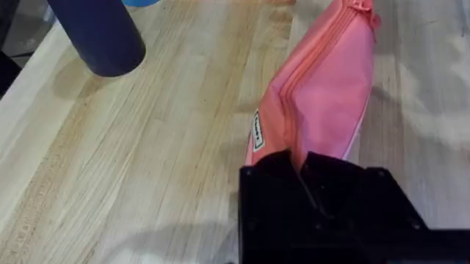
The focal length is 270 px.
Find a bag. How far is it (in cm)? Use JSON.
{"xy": [309, 114], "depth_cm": 22.0}
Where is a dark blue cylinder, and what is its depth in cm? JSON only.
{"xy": [97, 22], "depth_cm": 26.8}
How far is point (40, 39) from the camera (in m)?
1.373
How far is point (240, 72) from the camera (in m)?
0.323
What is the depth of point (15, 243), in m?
0.244
